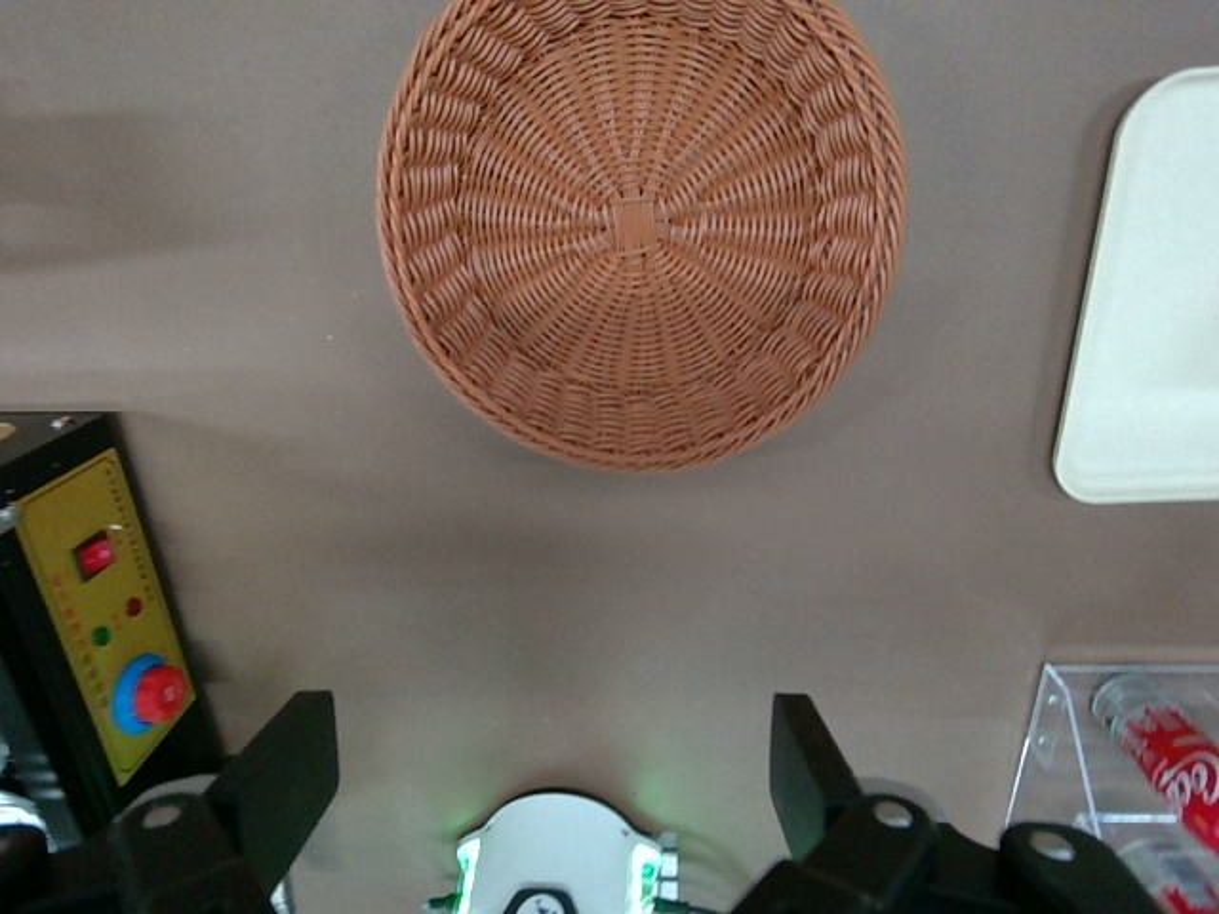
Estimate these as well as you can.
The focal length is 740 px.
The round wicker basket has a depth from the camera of 450 millimeters.
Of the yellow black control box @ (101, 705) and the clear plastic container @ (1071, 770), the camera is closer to the yellow black control box.
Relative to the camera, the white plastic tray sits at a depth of 491 millimeters.
